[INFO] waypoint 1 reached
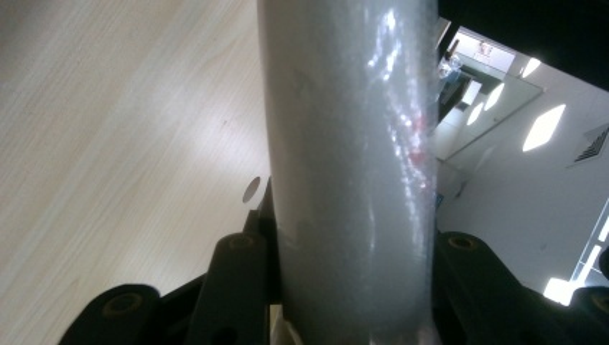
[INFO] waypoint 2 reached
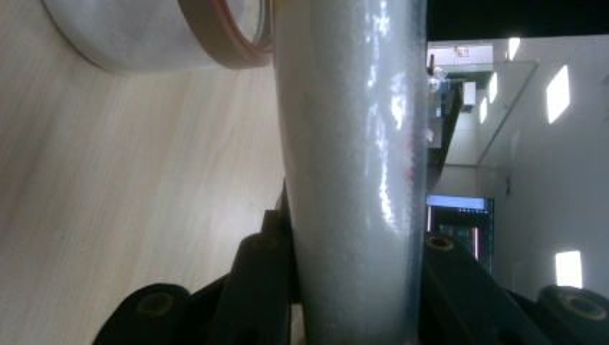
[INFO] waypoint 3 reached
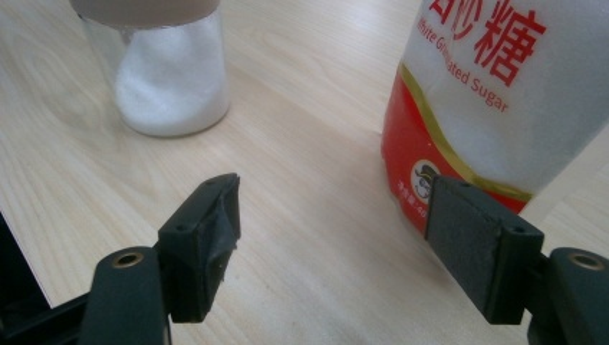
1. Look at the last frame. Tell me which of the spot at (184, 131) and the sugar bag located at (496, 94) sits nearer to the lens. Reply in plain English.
The sugar bag located at (496, 94) sits closer.
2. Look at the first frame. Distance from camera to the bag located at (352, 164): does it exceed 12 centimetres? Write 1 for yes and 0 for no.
0
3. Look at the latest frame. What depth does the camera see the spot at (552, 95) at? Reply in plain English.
Close to 9.5 centimetres.
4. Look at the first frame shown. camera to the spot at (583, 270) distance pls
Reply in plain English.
Roughly 210.0 centimetres.
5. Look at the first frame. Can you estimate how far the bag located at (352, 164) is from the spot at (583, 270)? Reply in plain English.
Somewhere around 285.8 centimetres.
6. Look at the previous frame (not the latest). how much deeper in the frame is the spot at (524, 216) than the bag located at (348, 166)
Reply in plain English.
It's 336.9 centimetres farther away.
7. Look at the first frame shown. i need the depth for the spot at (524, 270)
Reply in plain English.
Looks like 244.6 centimetres.
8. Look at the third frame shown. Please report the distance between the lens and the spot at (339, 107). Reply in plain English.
About 25.4 centimetres from the camera.
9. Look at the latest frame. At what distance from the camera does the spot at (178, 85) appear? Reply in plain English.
The spot at (178, 85) sits about 19.0 centimetres away.
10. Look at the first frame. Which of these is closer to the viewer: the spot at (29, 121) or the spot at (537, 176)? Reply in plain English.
The spot at (29, 121) sits closer.
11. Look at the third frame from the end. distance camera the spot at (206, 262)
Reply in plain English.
The spot at (206, 262) sits about 48.8 centimetres away.
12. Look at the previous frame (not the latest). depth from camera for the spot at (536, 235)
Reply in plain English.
I'd estimate 325.2 centimetres.
